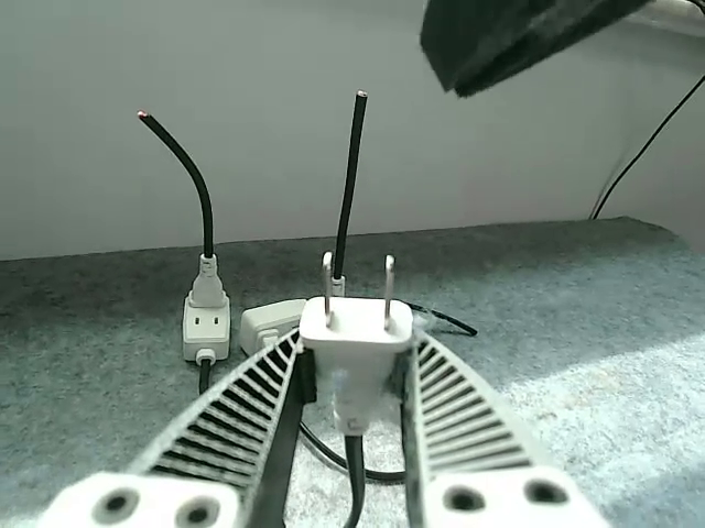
How far from point (610, 452) is point (126, 326), in cm? Answer: 31.5
If you measured from the camera, would point (2, 74) or point (639, 65) be closer? Answer: point (2, 74)
Please tell me the depth of point (610, 452) as seen from the camera. Measure in cm. Answer: 29.9
is point (261, 155) more distant from the lens than point (335, 509) Answer: Yes
How far into the scene is point (110, 113), counting from the camera, in cm? Answer: 36.4
Could you estimate how far point (126, 326) is from the camera, in cm? Answer: 33.2
